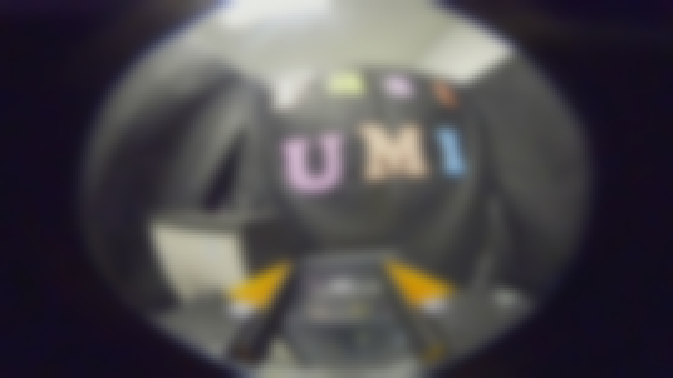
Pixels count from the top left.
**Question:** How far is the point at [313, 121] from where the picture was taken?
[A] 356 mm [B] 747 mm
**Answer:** B

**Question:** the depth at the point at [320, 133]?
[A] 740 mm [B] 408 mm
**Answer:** A

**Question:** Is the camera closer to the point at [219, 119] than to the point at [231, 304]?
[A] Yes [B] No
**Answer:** B

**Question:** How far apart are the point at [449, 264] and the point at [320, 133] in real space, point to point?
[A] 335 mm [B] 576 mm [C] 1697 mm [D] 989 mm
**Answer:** D

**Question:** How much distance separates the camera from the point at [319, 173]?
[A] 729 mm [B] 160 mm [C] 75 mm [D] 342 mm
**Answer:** A

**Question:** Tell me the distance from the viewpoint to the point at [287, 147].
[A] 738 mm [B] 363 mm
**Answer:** A

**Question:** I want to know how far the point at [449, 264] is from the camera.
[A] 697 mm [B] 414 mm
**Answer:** A

